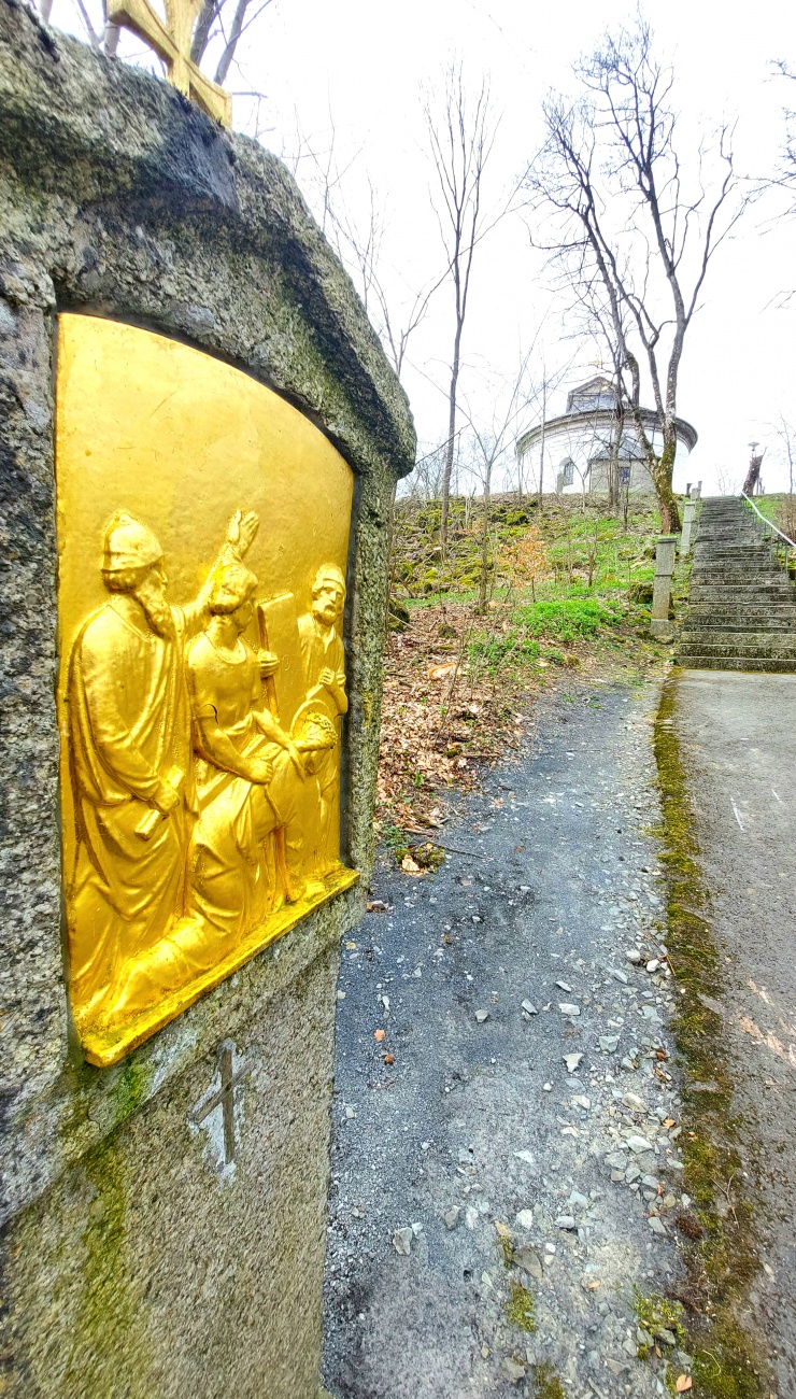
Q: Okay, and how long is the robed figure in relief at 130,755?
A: ~42.6 cm
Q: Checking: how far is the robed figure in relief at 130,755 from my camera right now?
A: ~61.7 cm
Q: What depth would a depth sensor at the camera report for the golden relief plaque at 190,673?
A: ~68.1 cm
